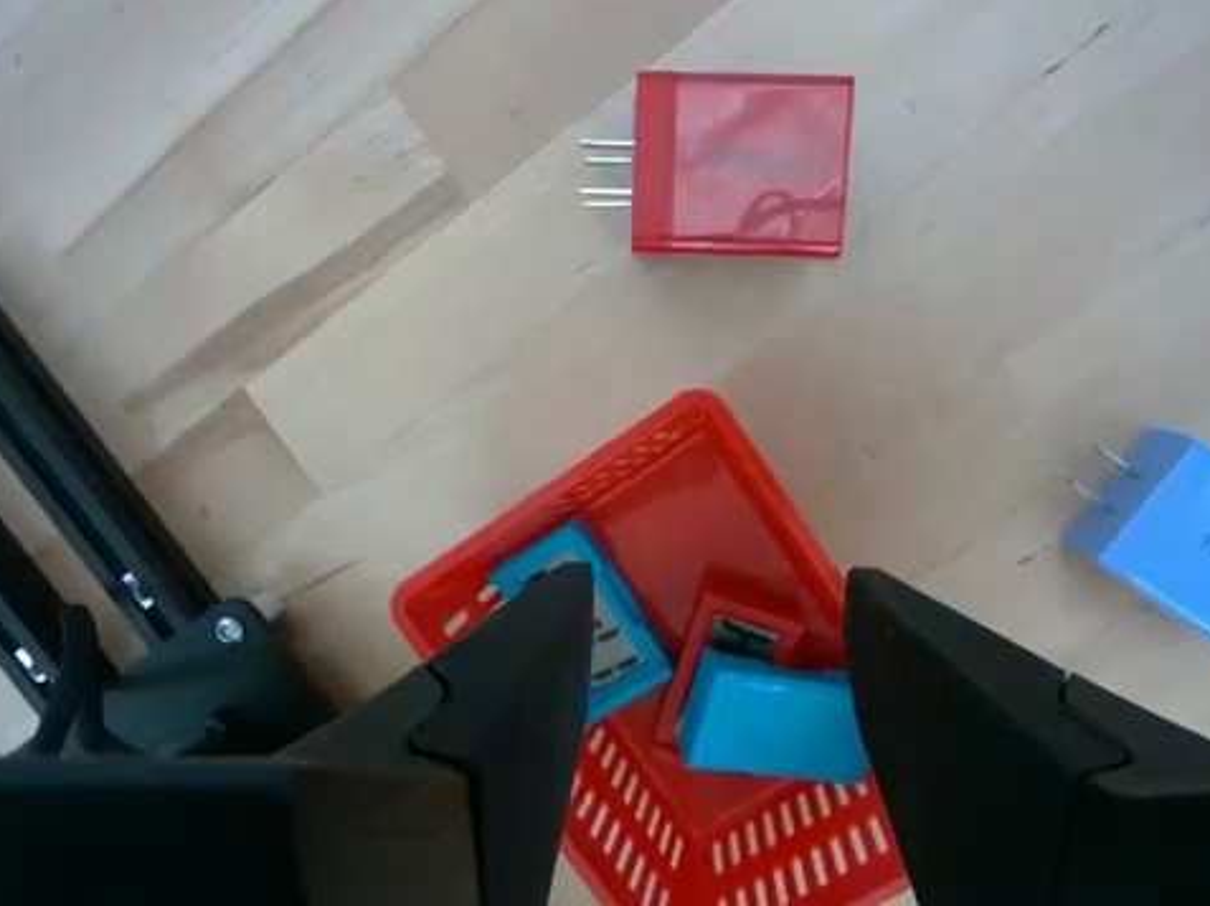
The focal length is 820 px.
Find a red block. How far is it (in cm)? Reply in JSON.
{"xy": [741, 166], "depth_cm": 20.9}
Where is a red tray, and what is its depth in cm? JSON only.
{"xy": [696, 501], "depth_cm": 27.6}
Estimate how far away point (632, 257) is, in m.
0.27
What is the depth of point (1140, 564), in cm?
24.0
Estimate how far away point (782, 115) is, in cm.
20.6
